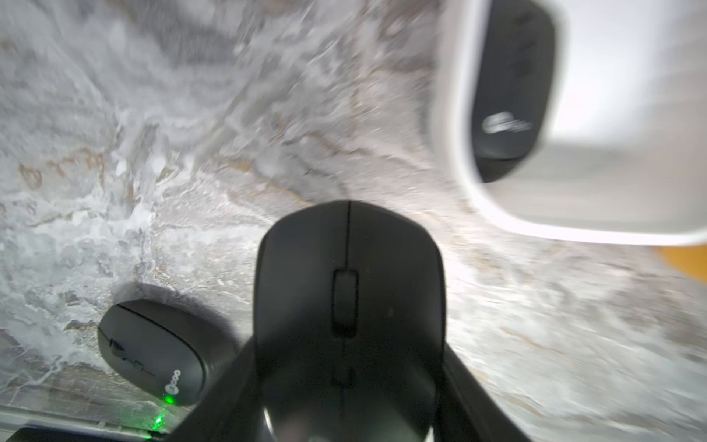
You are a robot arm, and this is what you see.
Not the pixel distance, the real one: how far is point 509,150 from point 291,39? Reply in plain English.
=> Measured in 3D, the distance from point 509,150 to point 291,39 is 0.140 m.
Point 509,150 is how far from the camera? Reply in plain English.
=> Measured from the camera, point 509,150 is 0.133 m away.
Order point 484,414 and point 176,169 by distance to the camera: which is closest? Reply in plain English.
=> Comparing how far point 484,414 and point 176,169 are from the camera, the nearer is point 484,414.
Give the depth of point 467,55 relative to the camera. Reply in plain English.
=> The distance from the camera to point 467,55 is 0.115 m.
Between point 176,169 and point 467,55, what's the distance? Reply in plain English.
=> Point 176,169 and point 467,55 are 0.184 m apart.
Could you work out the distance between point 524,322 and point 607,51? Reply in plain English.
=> The estimated distance from point 607,51 to point 524,322 is 0.186 m.
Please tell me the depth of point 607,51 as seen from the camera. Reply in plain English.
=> From the lens, point 607,51 is about 0.156 m away.
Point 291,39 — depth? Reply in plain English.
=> The range from the camera to point 291,39 is 0.150 m.
